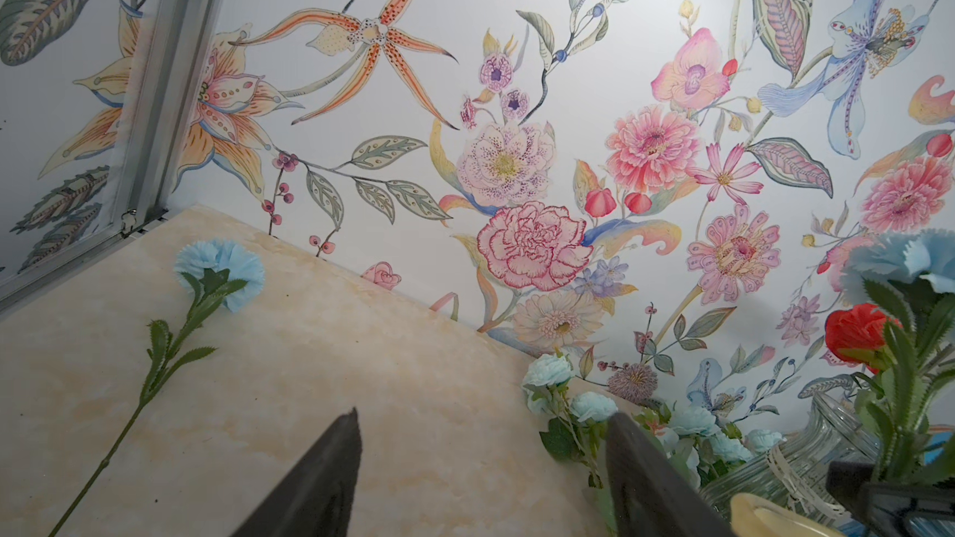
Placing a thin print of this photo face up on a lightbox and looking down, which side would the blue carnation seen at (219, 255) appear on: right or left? Left
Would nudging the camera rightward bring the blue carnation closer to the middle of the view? No
